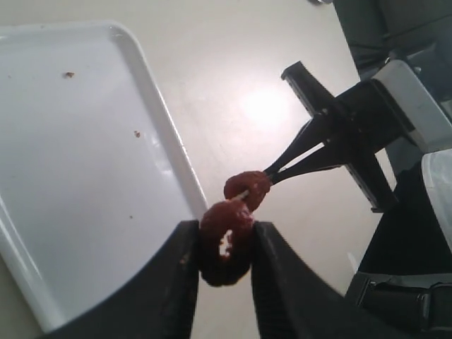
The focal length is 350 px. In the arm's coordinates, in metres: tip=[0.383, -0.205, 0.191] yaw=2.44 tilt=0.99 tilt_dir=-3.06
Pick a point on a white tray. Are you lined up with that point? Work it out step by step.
White tray: at (94, 194)
Where the gripper would land, going straight down: (17, 249)
Gap right in the picture ≈ 0.054 m
Gap up in the picture ≈ 0.046 m
Picture right, in the arm's axes = (cos(yaw), sin(yaw)) = (cos(2.44), sin(2.44)) = (-0.764, 0.645)
Picture up, in the arm's axes = (-sin(yaw), cos(yaw)) = (-0.645, -0.764)
Move = gap right × picture right + gap up × picture up = 0.054 × (-0.764, 0.645) + 0.046 × (-0.645, -0.764) = (-0.071, 0.000) m
Goal = tip + move = (0.383, -0.205) + (-0.071, 0.000) = (0.312, -0.205) m
Length of the move = √((-0.071)² + 0.000²) = 0.071 m
Lined up (within 0.02 m)? 0.071 ≥ 0.02, so no
